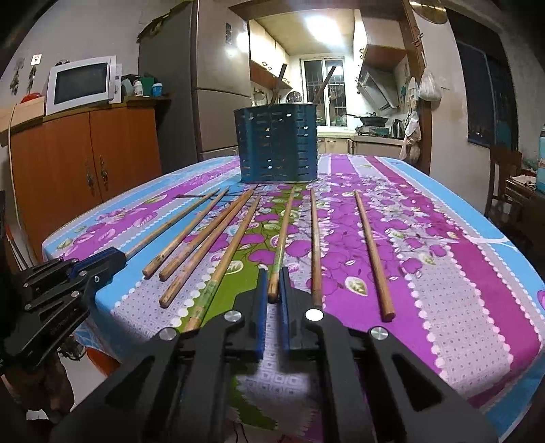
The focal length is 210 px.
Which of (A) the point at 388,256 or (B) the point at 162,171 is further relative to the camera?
(B) the point at 162,171

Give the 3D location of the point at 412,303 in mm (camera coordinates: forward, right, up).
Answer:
(102, 86, -48)

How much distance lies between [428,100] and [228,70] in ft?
4.418

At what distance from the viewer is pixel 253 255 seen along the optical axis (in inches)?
6.58

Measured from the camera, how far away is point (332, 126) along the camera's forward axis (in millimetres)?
3316

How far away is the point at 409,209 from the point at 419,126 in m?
1.451

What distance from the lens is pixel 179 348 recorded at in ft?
0.206

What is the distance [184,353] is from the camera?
63 millimetres

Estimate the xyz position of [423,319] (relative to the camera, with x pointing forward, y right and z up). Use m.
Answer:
(0.089, 0.087, -0.054)

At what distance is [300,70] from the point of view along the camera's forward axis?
114.73 inches

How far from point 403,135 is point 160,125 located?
202.2 cm

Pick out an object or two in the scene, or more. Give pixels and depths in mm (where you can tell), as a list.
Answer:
- blue slotted utensil holder (278, 147): 337 mm
- microwave (82, 83)

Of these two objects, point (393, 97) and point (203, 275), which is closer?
point (203, 275)

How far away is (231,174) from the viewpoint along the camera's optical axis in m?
0.468

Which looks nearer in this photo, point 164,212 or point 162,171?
point 164,212

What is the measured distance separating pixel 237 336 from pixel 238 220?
0.171m

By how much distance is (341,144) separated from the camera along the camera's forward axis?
9.429 ft

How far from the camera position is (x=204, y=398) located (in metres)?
0.040
